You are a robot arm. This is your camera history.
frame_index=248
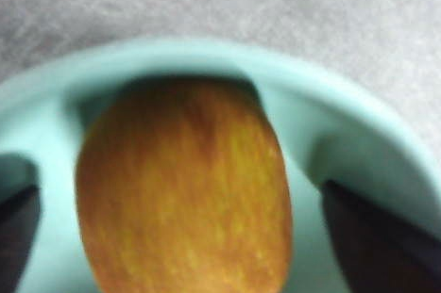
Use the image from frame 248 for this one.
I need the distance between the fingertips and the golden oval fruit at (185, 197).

Something like 3.4 cm.

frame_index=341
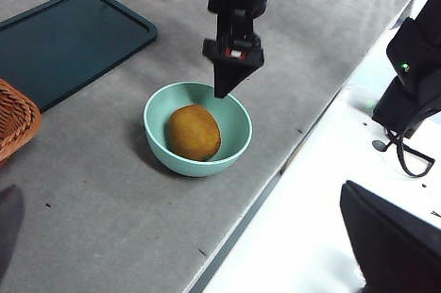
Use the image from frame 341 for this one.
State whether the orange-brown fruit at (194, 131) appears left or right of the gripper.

Going by the photo, right.

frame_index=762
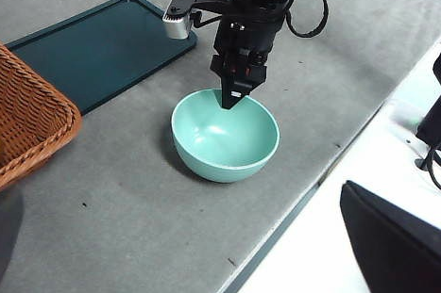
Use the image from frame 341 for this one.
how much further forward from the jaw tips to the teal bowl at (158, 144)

28.8 cm along the approach axis.

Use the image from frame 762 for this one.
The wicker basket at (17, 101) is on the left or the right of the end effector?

Left!

